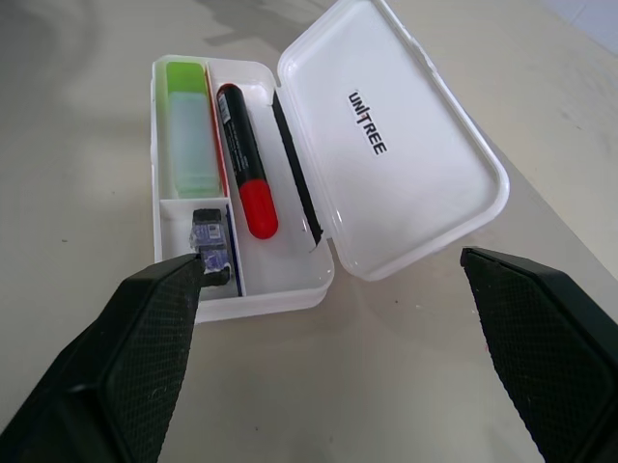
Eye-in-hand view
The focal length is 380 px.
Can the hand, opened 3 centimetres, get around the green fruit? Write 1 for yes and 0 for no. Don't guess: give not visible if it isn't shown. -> not visible
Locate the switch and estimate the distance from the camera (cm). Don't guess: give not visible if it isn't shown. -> not visible
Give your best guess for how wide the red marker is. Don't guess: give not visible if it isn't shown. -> 1.7 centimetres
